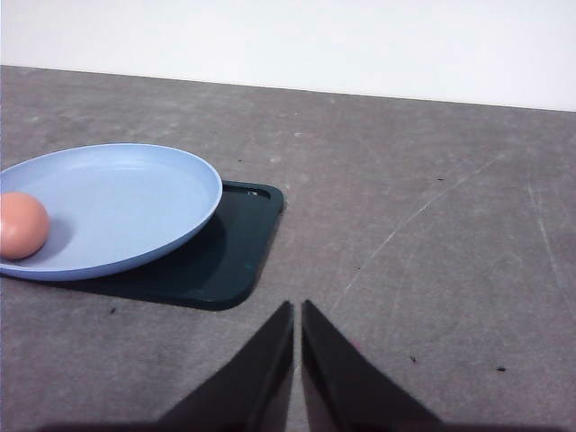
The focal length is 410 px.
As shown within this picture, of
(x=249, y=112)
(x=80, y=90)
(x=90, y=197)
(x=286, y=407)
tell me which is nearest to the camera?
(x=286, y=407)

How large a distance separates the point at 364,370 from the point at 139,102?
620 mm

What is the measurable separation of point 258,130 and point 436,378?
1.294 feet

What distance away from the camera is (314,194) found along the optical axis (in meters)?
0.412

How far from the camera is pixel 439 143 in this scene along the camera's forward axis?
537mm

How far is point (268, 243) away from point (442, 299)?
0.141m

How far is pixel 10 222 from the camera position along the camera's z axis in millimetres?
275

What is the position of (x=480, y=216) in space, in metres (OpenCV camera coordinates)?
(0.176, 0.001, 0.391)

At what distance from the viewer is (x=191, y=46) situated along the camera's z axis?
0.693 m

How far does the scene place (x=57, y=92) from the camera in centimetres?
63.6

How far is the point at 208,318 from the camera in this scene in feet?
0.887

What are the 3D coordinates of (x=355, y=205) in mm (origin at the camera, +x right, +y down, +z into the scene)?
(59, -9, 397)

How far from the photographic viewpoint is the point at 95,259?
30.0 centimetres

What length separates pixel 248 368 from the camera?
0.271 ft

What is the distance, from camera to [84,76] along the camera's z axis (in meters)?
0.713

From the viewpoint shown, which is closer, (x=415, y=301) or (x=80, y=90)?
(x=415, y=301)

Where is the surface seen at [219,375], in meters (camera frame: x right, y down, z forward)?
(-0.015, 0.031, 0.080)

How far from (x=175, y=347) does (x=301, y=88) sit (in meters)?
0.555

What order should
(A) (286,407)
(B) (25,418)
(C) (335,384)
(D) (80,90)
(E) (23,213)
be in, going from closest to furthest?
1. (C) (335,384)
2. (A) (286,407)
3. (B) (25,418)
4. (E) (23,213)
5. (D) (80,90)

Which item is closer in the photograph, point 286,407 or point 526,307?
point 286,407

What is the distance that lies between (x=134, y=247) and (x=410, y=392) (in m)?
0.220

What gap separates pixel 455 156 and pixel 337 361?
47.2cm

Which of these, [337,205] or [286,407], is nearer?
[286,407]
